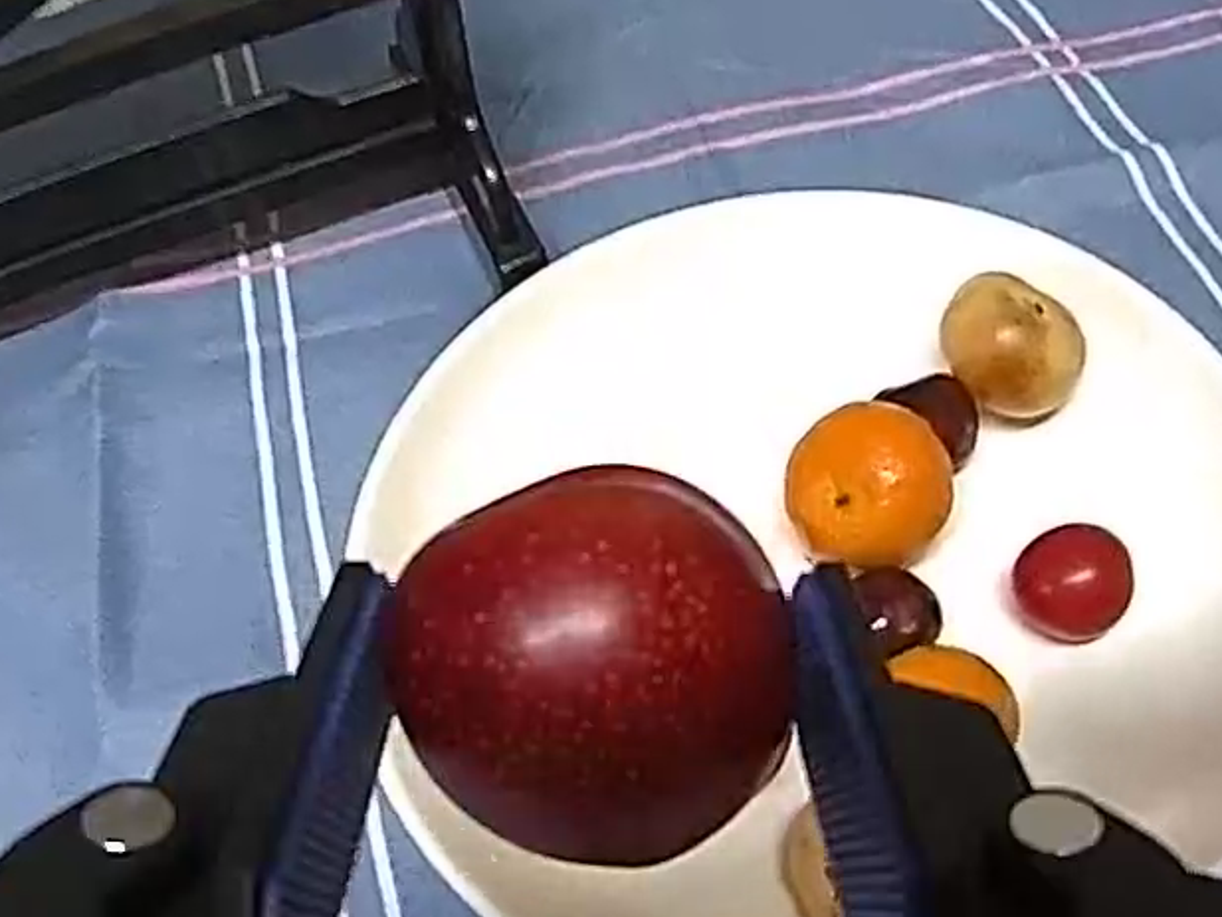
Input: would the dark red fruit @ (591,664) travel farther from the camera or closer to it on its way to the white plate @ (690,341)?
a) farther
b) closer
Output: a
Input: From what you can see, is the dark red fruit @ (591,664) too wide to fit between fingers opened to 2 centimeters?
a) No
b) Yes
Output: b
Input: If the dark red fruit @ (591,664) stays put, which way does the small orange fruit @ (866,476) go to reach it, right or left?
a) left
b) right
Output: a
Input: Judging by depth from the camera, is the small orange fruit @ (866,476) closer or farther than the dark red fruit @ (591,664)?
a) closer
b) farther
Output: b
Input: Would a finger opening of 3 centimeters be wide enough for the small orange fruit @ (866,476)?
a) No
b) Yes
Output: a
